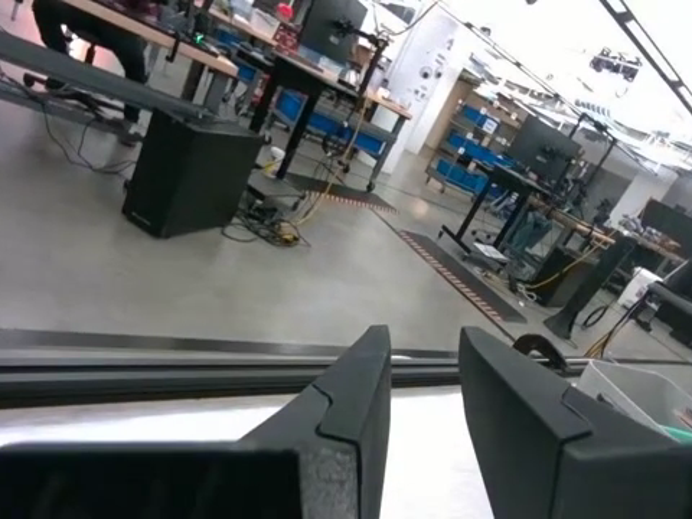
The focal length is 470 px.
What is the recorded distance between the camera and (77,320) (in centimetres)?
162.8

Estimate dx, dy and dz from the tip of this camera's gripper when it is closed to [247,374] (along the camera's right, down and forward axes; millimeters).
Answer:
(-93, 67, 252)

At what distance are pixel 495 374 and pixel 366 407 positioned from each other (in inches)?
1.03

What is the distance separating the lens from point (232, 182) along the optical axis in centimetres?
266.4

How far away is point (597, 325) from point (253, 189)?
131.48 inches

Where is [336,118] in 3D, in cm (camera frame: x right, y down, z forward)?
(-7.0, -119.4, 400.3)

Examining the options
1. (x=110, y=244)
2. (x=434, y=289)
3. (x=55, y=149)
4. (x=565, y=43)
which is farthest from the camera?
(x=565, y=43)

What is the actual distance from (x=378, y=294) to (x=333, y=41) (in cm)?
166.8

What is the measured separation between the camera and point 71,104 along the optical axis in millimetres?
2739

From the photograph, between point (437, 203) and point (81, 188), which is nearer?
point (81, 188)

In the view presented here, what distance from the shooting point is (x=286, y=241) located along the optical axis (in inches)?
120.25

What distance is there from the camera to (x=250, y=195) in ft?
10.97

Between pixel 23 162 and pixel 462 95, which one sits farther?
pixel 462 95

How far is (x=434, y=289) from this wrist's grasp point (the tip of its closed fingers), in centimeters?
346.2

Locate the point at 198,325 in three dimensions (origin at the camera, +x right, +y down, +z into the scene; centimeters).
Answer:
(-57.6, 25.9, 189.0)

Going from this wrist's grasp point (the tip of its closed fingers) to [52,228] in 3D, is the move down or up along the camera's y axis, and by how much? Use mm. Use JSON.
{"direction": "up", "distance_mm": 150}

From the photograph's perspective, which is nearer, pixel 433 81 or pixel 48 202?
pixel 48 202

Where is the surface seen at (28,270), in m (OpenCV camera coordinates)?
(-1.133, 0.040, 1.759)

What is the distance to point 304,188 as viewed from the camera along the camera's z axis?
4.06 m

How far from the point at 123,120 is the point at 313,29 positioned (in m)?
1.25

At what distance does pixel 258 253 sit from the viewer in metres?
2.73

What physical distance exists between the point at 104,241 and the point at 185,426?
6.794 ft

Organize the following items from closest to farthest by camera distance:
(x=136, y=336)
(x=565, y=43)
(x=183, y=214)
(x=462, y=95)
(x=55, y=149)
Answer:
1. (x=136, y=336)
2. (x=183, y=214)
3. (x=55, y=149)
4. (x=565, y=43)
5. (x=462, y=95)

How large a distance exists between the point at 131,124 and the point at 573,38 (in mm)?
4753

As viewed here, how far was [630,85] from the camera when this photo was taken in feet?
15.96

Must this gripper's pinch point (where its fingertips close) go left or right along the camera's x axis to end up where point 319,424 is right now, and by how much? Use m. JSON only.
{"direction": "left", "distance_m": 0.023}

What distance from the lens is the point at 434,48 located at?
5.46 m
